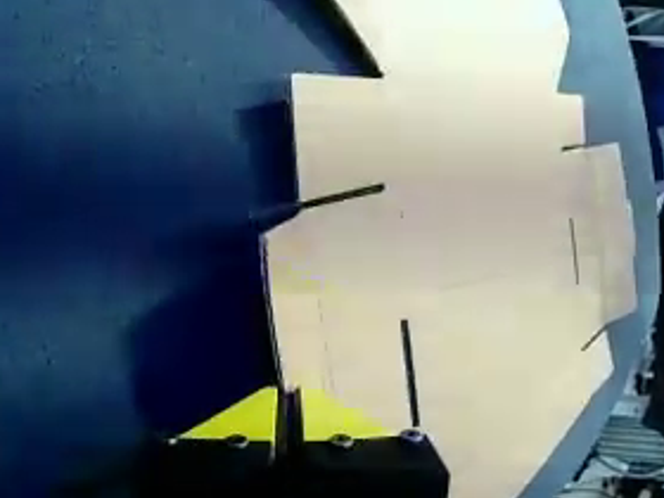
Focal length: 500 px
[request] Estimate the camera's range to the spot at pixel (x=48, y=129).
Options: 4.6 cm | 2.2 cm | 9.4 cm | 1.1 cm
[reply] 9.4 cm
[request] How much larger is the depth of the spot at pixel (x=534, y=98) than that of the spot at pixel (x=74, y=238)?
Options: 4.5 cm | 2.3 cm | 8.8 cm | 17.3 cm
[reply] 17.3 cm
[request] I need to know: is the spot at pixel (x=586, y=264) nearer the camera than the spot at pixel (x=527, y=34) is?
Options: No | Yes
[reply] No
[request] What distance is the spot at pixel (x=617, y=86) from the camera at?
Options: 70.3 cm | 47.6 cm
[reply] 47.6 cm
